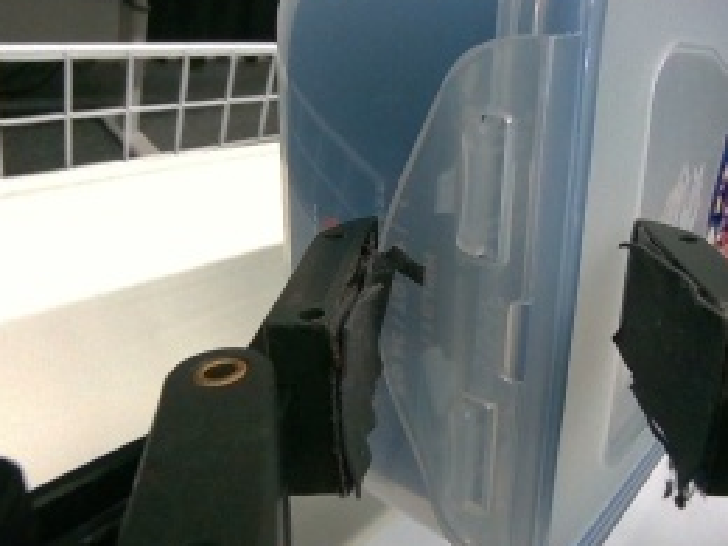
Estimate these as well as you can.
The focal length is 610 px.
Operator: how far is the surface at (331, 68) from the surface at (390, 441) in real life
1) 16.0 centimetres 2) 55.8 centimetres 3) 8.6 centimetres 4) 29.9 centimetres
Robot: 3)
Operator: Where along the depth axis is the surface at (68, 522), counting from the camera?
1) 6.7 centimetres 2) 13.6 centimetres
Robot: 1)
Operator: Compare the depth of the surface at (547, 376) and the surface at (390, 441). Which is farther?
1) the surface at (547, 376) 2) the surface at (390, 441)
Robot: 2)
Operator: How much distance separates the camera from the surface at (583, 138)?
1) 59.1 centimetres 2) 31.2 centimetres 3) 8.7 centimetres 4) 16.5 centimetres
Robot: 3)
